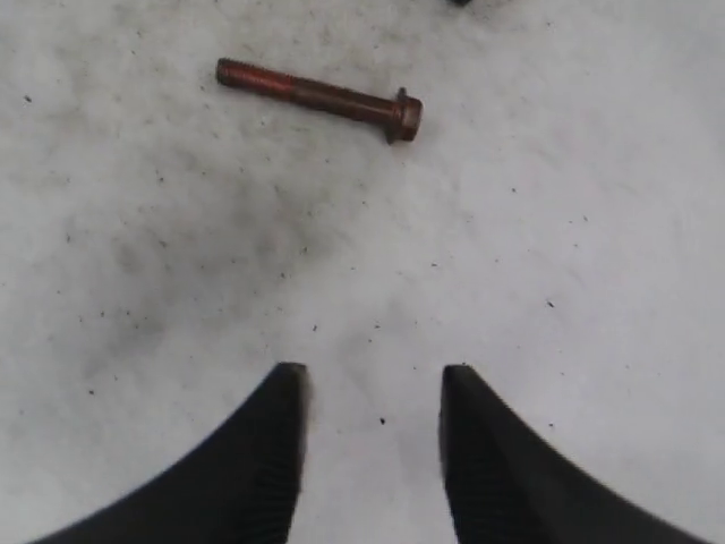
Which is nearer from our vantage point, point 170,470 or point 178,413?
point 170,470

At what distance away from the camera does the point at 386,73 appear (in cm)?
21.7

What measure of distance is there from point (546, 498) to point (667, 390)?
0.180m

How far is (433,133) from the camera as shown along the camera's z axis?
218mm

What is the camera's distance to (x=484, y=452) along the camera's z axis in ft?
0.287

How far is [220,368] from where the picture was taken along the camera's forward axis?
18.7 centimetres

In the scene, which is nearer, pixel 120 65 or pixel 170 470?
pixel 170 470

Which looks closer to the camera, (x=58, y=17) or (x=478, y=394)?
(x=478, y=394)

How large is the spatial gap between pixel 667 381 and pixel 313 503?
14.4 centimetres

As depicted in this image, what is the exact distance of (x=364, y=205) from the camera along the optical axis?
207mm

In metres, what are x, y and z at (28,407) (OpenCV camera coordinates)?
(-0.103, 0.049, 0.174)

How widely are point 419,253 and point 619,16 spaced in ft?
0.461

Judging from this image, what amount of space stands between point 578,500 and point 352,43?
0.186 metres

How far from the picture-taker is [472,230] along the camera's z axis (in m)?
0.215

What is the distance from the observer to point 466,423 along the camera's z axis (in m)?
0.098

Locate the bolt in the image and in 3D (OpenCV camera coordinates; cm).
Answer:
[321,96], at (-1.5, -5.4, 20.1)

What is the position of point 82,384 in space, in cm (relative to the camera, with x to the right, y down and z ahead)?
(-8.9, 4.3, 17.8)

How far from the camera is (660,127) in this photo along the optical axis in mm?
240
